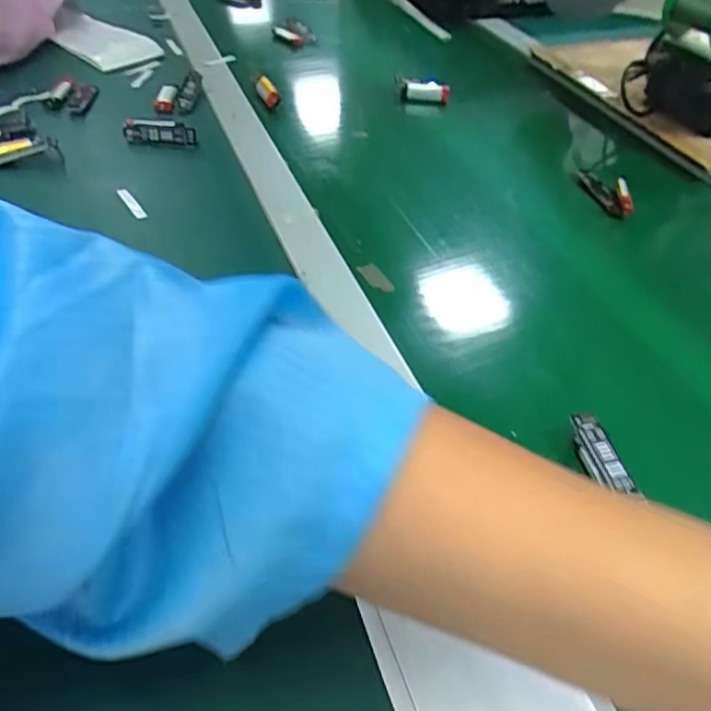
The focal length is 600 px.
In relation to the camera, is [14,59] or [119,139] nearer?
[119,139]

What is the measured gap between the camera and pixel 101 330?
16.4 centimetres

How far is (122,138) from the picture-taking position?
1.948 feet

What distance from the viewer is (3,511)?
152 mm

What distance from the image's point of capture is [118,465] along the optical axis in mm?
161

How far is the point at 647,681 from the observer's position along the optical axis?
0.478 ft

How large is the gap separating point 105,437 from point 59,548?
0.034 metres

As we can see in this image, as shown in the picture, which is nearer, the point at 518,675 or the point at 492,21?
the point at 518,675

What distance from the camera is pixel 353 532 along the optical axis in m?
0.169

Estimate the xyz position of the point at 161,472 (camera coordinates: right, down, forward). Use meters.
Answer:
(-0.054, 0.032, 0.165)

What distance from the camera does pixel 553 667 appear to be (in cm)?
16.4

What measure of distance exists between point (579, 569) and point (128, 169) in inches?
23.39

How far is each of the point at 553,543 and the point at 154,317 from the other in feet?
0.410

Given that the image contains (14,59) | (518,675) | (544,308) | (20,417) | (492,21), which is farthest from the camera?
(544,308)

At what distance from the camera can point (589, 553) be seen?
15.1 cm

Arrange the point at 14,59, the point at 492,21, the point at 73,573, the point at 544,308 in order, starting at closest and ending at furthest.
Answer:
the point at 73,573
the point at 14,59
the point at 492,21
the point at 544,308

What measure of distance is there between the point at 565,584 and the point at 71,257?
0.528ft

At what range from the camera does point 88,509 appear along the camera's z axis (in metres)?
0.160

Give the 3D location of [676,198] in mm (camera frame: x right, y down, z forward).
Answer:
(379, -186, 705)

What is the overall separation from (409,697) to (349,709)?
9.7 centimetres

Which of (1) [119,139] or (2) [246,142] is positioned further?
(2) [246,142]

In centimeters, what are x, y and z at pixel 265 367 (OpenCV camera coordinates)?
(-2.7, 0.4, 18.0)
